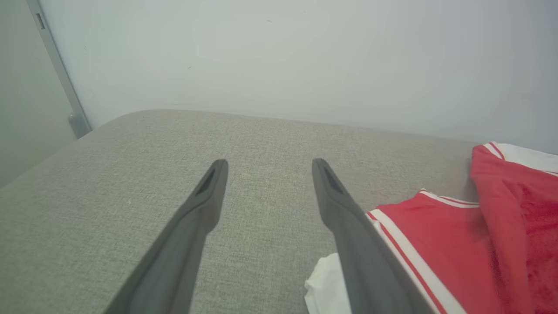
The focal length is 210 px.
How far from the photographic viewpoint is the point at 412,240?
0.621ft

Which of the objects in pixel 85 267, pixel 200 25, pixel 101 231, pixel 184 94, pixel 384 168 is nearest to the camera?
pixel 85 267

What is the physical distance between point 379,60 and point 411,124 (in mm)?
200

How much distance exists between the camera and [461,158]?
330 mm

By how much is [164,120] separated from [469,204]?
47.8 cm

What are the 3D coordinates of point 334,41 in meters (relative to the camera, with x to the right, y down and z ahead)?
(0.132, -0.249, 0.485)

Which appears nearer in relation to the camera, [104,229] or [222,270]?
[222,270]

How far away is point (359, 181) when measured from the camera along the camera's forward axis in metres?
0.264

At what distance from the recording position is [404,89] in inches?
20.49

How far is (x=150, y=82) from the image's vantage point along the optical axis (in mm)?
600

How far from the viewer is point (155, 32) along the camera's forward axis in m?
0.522

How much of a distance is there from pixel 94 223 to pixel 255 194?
159mm

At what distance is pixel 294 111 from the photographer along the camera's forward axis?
0.591 meters

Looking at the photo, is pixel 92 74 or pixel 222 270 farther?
pixel 92 74

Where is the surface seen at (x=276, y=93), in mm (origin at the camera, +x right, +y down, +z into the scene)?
(-1, -153, 568)

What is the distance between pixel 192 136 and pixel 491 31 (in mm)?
647

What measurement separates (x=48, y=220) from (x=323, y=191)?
280mm

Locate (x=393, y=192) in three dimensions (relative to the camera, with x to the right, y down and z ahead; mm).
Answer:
(137, 50, 249)

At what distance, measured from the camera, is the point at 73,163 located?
281 millimetres

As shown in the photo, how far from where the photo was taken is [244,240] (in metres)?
0.193

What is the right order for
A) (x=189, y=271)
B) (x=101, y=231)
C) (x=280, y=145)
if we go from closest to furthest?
(x=189, y=271), (x=101, y=231), (x=280, y=145)

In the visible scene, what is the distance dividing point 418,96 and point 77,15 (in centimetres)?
89.3

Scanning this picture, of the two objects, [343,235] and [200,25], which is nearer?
[343,235]
